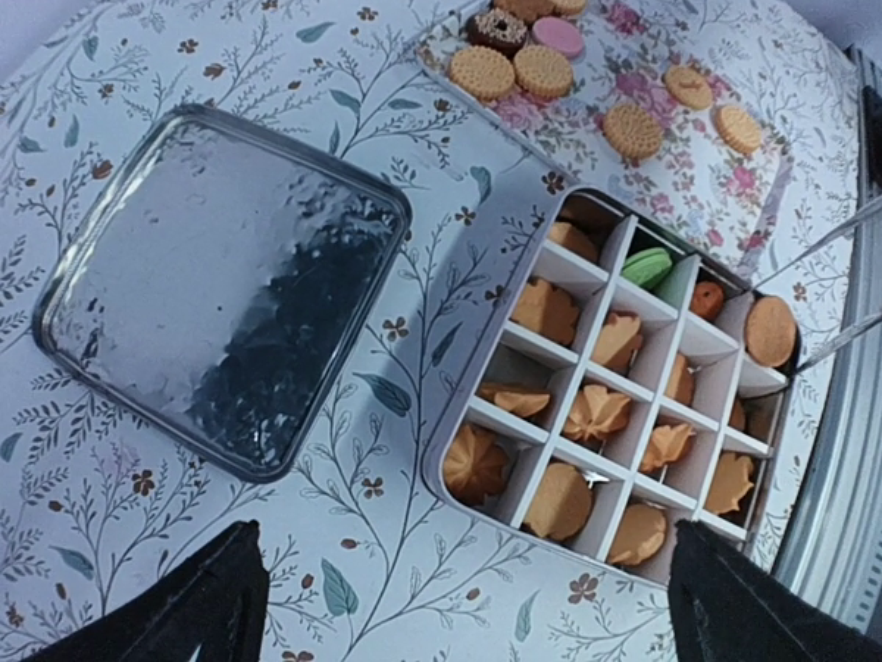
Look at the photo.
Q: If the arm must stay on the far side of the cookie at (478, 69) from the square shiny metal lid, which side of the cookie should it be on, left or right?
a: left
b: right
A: b
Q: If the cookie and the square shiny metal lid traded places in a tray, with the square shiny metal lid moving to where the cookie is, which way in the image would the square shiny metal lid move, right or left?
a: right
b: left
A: a
